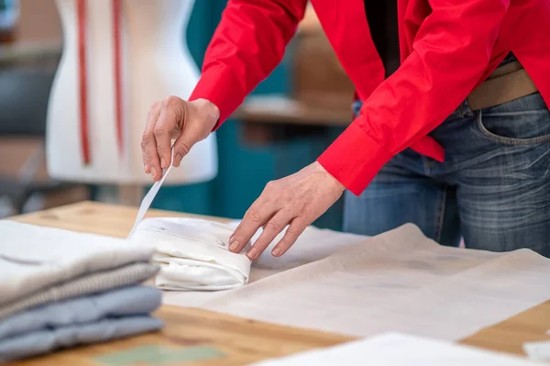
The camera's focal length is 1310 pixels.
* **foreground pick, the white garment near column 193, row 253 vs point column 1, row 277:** Point column 1, row 277
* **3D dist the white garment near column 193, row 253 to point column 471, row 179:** 53 centimeters
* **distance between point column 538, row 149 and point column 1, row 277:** 91 centimeters
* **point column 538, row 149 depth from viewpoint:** 197 centimeters
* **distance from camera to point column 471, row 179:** 201 centimeters
